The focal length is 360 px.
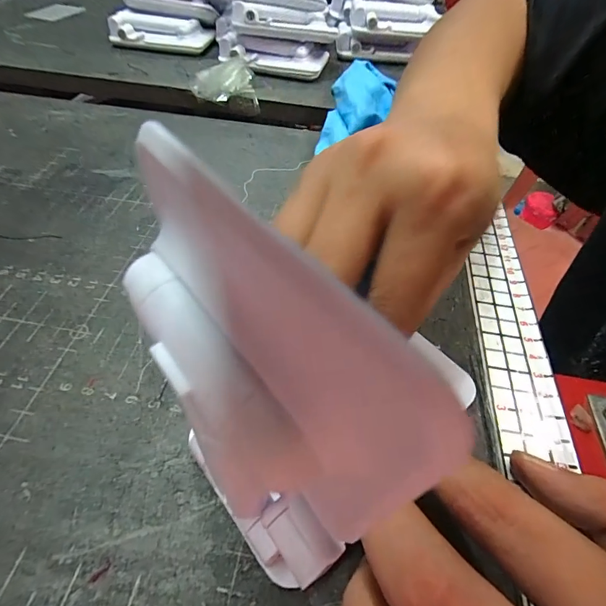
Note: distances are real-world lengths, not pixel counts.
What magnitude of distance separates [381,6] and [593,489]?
46.3cm

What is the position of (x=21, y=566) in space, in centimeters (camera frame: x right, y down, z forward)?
(-9.0, 8.4, 11.6)

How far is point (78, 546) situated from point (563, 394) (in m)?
0.226

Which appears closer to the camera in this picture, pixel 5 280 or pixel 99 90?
pixel 5 280

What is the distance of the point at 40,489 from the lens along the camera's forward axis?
130 mm

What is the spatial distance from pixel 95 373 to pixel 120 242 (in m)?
0.085

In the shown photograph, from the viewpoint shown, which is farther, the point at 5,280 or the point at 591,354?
the point at 591,354

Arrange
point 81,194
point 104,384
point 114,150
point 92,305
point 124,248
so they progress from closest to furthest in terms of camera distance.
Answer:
1. point 104,384
2. point 92,305
3. point 124,248
4. point 81,194
5. point 114,150

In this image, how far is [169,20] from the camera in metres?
0.390

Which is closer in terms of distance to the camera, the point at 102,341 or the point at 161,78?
the point at 102,341

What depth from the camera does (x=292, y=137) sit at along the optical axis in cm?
29.1

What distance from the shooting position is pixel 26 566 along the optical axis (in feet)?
0.382

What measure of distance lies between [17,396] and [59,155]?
0.195 metres

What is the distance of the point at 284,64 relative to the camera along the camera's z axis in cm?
35.7

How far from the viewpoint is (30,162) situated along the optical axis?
256mm

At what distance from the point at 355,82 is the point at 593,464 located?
302 mm

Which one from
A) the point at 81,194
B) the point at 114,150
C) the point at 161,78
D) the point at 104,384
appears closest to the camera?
the point at 104,384

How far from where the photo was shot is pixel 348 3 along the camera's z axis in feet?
1.340

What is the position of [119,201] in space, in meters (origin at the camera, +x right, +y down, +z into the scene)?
(-0.119, -0.066, 0.231)

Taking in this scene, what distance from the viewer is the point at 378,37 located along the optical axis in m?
0.381

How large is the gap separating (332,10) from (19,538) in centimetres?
53.9

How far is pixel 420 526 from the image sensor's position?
88mm

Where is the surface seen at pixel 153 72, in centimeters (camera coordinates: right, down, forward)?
(-15.2, -23.4, 35.7)
